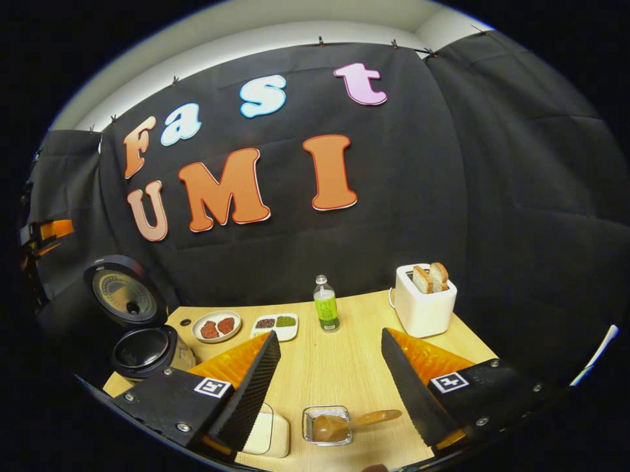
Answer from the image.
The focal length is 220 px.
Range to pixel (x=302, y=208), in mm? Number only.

723

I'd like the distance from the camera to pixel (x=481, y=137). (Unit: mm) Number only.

511

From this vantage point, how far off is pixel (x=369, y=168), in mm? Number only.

677

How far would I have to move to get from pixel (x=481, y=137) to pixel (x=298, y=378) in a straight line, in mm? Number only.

1052

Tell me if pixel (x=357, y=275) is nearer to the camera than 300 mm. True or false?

False

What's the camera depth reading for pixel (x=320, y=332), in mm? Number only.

560

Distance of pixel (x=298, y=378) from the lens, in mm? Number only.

383

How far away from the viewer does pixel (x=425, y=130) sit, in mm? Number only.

626

